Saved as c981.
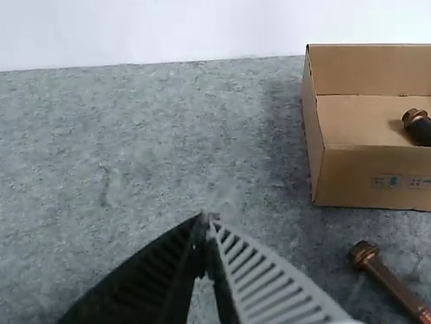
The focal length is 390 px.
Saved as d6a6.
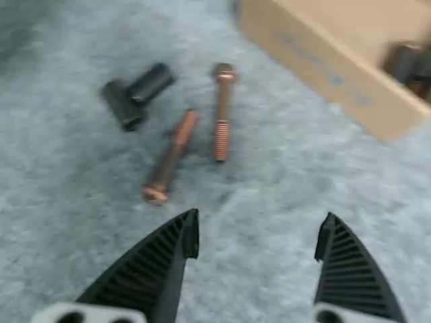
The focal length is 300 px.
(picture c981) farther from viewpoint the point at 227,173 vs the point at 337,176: the point at 227,173
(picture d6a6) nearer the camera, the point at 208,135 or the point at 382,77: the point at 382,77
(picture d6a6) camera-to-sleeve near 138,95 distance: 218mm
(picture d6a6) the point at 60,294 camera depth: 187mm
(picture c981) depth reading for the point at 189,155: 319mm
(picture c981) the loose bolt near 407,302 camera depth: 201mm
